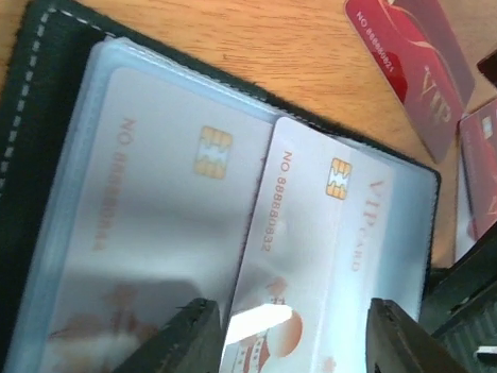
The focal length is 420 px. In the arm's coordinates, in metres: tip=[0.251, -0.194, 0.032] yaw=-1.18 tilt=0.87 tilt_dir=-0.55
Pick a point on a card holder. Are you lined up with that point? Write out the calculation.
Card holder: at (58, 32)
Going straight down, the gripper lands at: (254, 308)
Offset right in the image ≈ -0.044 m
Offset up in the image ≈ 0.061 m
Image right, in the arm's axes = (cos(yaw), sin(yaw)) = (cos(-1.18), sin(-1.18)) = (0.381, -0.925)
Image up, in the arm's axes = (-sin(yaw), cos(yaw)) = (0.925, 0.381)
Move = offset right × image right + offset up × image up = -0.044 × (0.381, -0.925) + 0.061 × (0.925, 0.381) = (0.040, 0.064) m
Target = tip + move = (0.251, -0.194) + (0.040, 0.064) = (0.291, -0.130) m
Length of the move = √(0.040² + 0.064²) = 0.075 m
Lined up (within 0.02 m)? 0.075 ≥ 0.02, so no
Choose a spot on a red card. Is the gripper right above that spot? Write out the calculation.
Red card: at (394, 11)
Going straight down, the gripper lands at: (254, 308)
Offset right in the image ≈ 0.071 m
Offset up in the image ≈ 0.099 m
Image right, in the arm's axes = (cos(yaw), sin(yaw)) = (cos(-1.18), sin(-1.18)) = (0.381, -0.925)
Image up, in the arm's axes = (-sin(yaw), cos(yaw)) = (0.925, 0.381)
Move = offset right × image right + offset up × image up = 0.071 × (0.381, -0.925) + 0.099 × (0.925, 0.381) = (0.119, -0.028) m
Target = tip + move = (0.251, -0.194) + (0.119, -0.028) = (0.370, -0.222) m
Length of the move = √(0.119² + (-0.028)²) = 0.122 m
Lined up (within 0.02 m)? 0.122 ≥ 0.02, so no
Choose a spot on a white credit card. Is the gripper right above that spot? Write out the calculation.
White credit card: at (168, 195)
Going straight down, the gripper lands at: (254, 308)
Offset right in the image ≈ -0.024 m
Offset up in the image ≈ 0.029 m
Image right, in the arm's axes = (cos(yaw), sin(yaw)) = (cos(-1.18), sin(-1.18)) = (0.381, -0.925)
Image up, in the arm's axes = (-sin(yaw), cos(yaw)) = (0.925, 0.381)
Move = offset right × image right + offset up × image up = -0.024 × (0.381, -0.925) + 0.029 × (0.925, 0.381) = (0.018, 0.033) m
Target = tip + move = (0.251, -0.194) + (0.018, 0.033) = (0.269, -0.161) m
Length of the move = √(0.018² + 0.033²) = 0.038 m
Lined up (within 0.02 m)? 0.038 ≥ 0.02, so no
